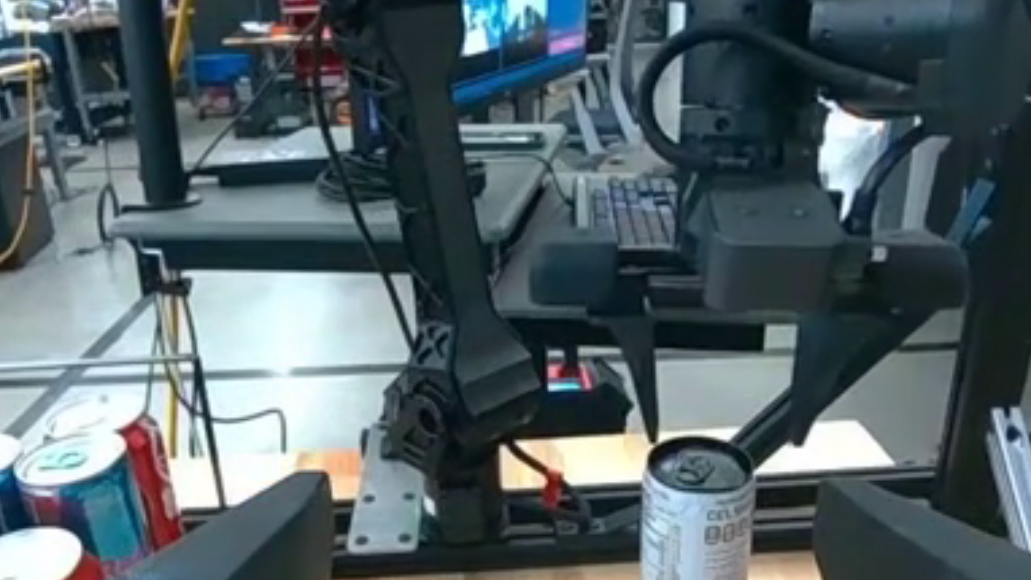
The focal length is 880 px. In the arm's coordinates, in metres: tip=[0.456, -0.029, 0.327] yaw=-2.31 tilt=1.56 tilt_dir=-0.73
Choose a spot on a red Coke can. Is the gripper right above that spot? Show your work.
Red Coke can: at (31, 570)
Going straight down, the gripper lands: below the picture
Gap right in the picture ~ -0.216 m
Gap up in the picture ~ 0.217 m
Picture right, in the arm's axes = (cos(yaw), sin(yaw)) = (cos(-2.31), sin(-2.31)) = (-0.674, -0.739)
Picture up, in the arm's axes = (-sin(yaw), cos(yaw)) = (0.739, -0.674)
Move = gap right * picture right + gap up * picture up = -0.216 * (-0.674, -0.739) + 0.217 * (0.739, -0.674) = (0.306, 0.013) m
New position = tip + move = (0.456, -0.029) + (0.306, 0.013) = (0.762, -0.016) m
Distance to move = sqrt(0.306**2 + 0.013**2) = 0.306 m
Lined up (within 0.02 m)? 0.306 >= 0.02, so no
